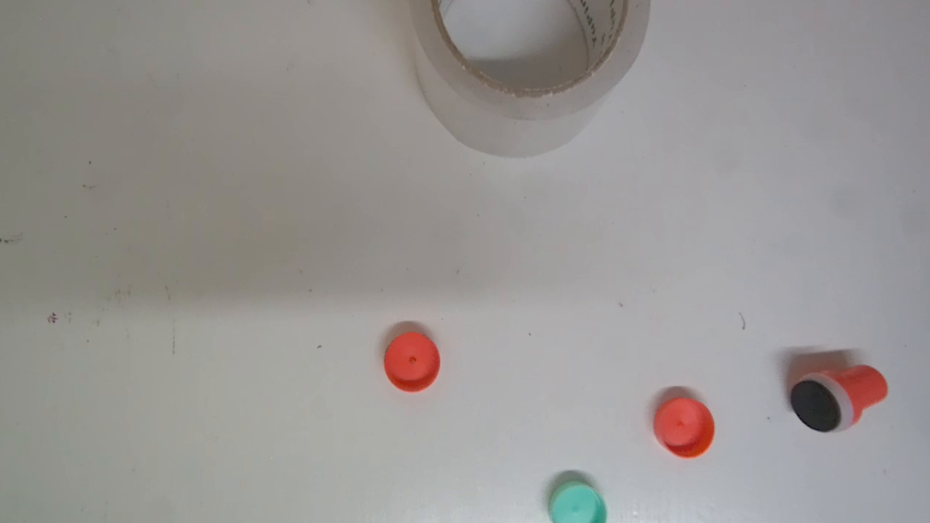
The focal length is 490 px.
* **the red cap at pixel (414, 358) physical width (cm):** 3
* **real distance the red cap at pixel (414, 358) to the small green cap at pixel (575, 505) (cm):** 10
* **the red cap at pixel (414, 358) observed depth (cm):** 23
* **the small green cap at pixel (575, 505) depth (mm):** 234
